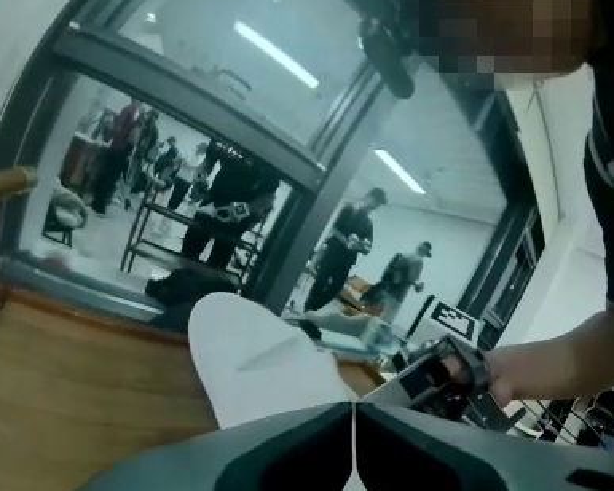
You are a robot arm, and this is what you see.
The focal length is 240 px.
What distance separates the surface at (535, 206) from the camera? [m] Roughly is fine. Answer in a sentence.
Answer: It's 1.5 meters away.
What depth would a depth sensor at the camera report for the surface at (543, 244)? [m] Roughly is fine. Answer in a sentence.
Answer: That's 1.8 meters.
distance from camera to the surface at (541, 206)? [m] Roughly is fine. Answer in a sentence.
Answer: It's roughly 1.5 meters from the lens.
Depth to the surface at (174, 220), please. [m] Roughly is fine. Answer in a sentence.
Answer: I'd say 0.8 meters.
How far is the surface at (287, 137) from where the picture was taken? [m] Roughly is fine. Tell me briefly.
Answer: Somewhere near 0.7 meters.
So how far away from us is the surface at (232, 104) in this picture? [m] Roughly is fine. Answer in a sentence.
Answer: The depth is 0.6 meters.
